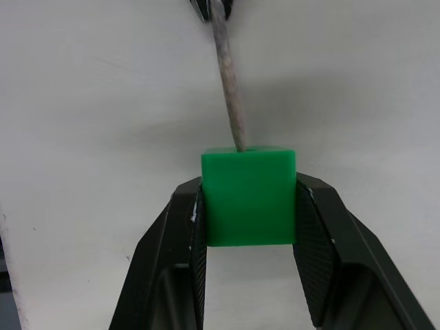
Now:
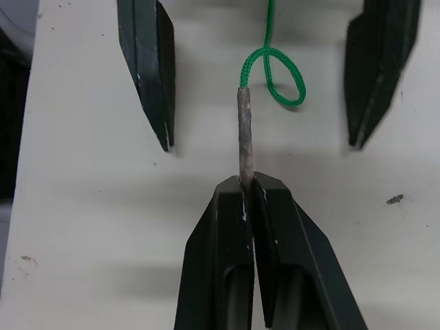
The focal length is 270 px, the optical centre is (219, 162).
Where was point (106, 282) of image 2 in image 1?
[90, 77]
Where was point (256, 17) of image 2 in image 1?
out of view
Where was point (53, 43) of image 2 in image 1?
out of view
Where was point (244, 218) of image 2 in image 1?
on the gripper
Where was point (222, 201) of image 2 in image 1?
on the gripper
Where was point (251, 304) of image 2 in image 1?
on the gripper
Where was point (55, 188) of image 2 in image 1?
out of view
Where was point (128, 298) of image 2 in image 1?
[116, 87]
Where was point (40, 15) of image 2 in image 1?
out of view
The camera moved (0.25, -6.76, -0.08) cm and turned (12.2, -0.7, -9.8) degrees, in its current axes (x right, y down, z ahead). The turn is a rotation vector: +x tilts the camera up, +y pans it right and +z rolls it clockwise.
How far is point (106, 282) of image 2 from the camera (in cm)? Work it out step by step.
Same point in image 1: (90, 77)
Lens distortion: small
Without the rotation = (90, 77) rotated by (-12.2, 0.7, 9.8) degrees = (111, 118)
Disparity in y = 118 - 282 = -164 px
Pixels from centre = 118 - 162 = -44 px
Depth = (focal length * move down - pixels from centre * move ahead) / disparity = (270 * (-6.76) - (-44) * (-0.08)) / (-164) = (-1825.2 - 3.52) / (-164) = -1828.72 / (-164) = 11.2 cm
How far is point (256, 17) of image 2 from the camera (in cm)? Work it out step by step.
Same point in image 1: out of view, so can't triangulate
Depth ~ 12.3 cm
